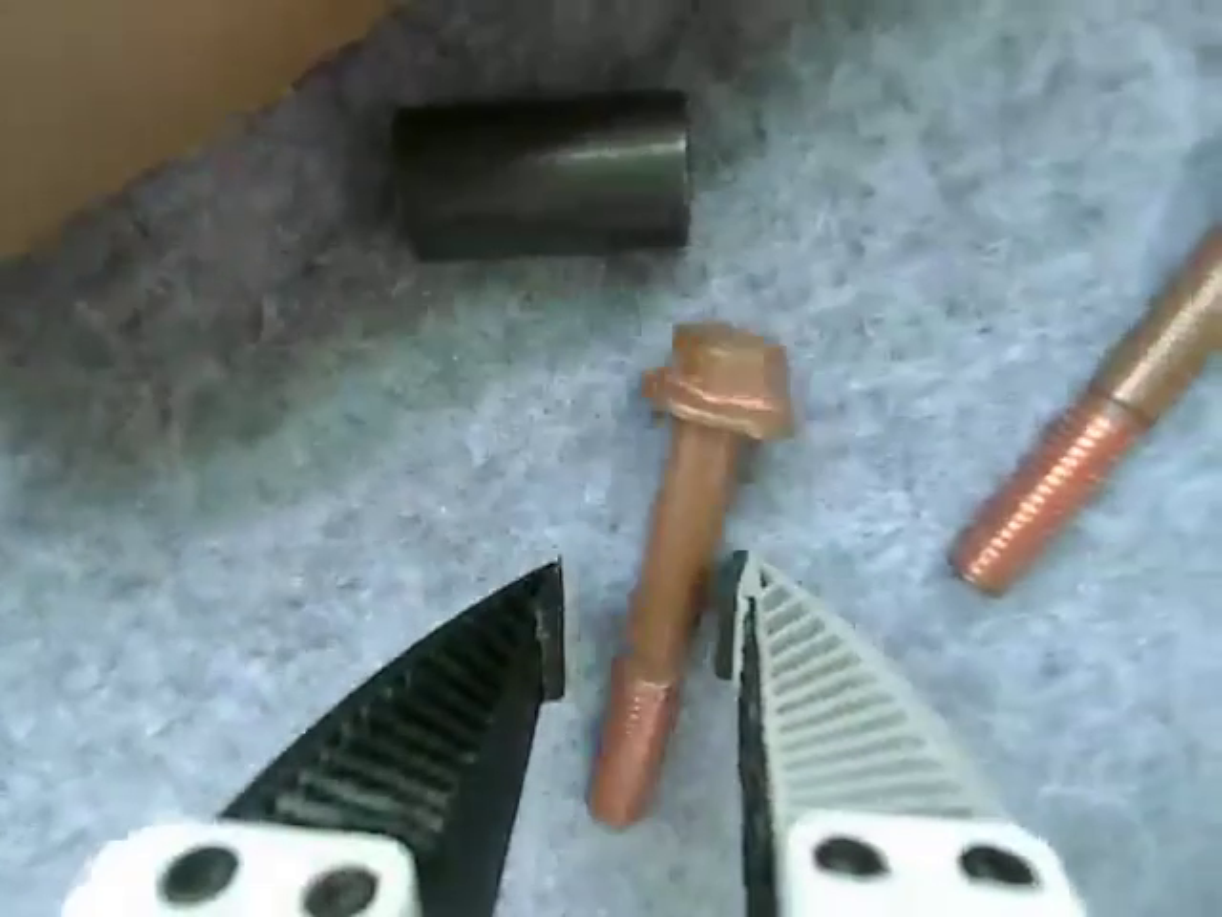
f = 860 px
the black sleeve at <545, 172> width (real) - 1.6 centimeters
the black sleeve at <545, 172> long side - 3.1 centimeters
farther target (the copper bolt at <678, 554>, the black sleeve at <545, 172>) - the copper bolt
